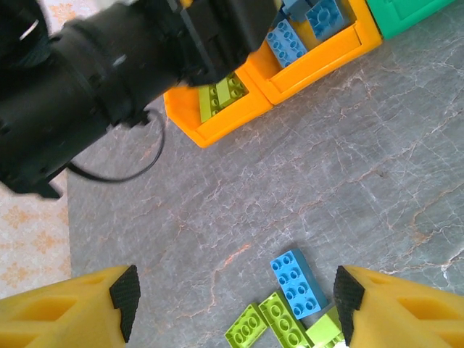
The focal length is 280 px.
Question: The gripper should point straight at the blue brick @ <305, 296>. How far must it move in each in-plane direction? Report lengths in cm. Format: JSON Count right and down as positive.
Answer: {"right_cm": 7.1, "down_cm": 16.8}

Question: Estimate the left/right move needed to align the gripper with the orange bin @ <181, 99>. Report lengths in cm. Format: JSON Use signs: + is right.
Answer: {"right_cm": -7.2}

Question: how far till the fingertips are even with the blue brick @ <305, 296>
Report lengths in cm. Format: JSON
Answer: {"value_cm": 13.4}

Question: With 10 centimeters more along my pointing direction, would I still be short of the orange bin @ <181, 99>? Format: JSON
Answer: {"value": true}

